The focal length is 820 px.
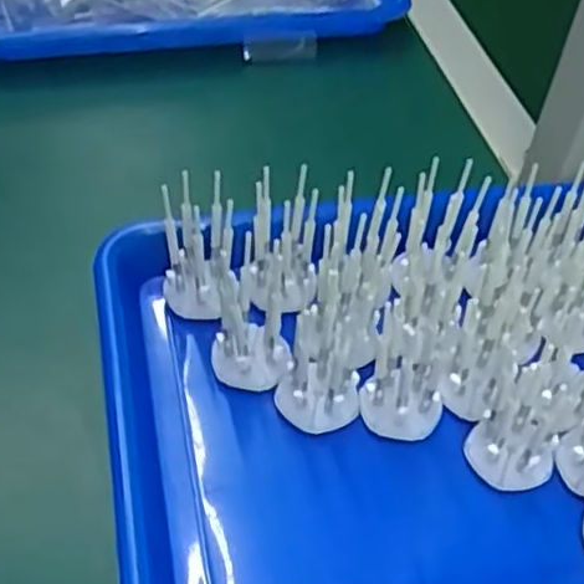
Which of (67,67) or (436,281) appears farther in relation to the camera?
(67,67)

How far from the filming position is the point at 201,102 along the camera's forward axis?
626mm

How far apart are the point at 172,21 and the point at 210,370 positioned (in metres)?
0.314

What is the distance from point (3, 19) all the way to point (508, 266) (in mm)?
452

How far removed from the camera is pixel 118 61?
0.620 meters

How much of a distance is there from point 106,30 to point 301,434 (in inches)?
14.05

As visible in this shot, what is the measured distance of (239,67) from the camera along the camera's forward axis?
0.639 m

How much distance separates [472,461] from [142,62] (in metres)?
0.397

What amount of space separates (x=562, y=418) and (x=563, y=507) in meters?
0.043

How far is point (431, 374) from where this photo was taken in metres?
0.388

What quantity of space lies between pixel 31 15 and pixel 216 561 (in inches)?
18.51

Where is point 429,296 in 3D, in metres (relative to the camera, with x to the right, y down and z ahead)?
(0.066, 0.004, 0.402)

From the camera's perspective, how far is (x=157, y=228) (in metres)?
0.436

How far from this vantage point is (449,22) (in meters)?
0.943

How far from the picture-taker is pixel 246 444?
385 mm

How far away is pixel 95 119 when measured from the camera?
23.97 inches

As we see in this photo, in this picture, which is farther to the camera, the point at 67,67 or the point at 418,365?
the point at 67,67

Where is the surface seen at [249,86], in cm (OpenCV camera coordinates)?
(-3.2, -14.8, 63.1)

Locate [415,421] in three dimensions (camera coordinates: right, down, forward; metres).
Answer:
(0.057, 0.061, 0.376)

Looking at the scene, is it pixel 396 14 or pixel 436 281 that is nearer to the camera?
pixel 436 281

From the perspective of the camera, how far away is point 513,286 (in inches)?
16.07
